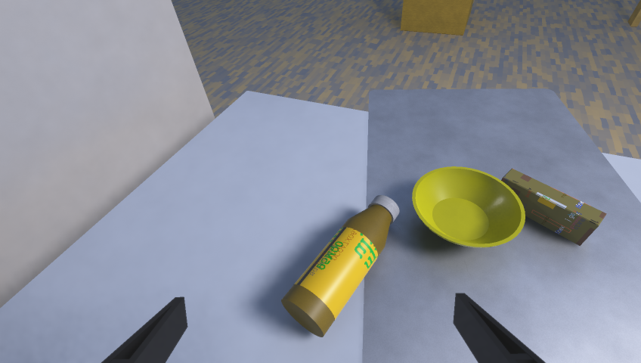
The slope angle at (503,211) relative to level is 48 degrees.
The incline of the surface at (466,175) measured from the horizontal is 58 degrees.
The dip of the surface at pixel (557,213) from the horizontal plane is 90 degrees.
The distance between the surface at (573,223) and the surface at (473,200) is 3 inches.
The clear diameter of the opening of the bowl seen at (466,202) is 4 inches.
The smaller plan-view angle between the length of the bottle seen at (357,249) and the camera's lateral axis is 53 degrees.
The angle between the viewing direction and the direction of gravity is 45 degrees.
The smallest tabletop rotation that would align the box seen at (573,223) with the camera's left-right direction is 49 degrees.
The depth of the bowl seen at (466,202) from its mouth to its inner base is 1 inch.
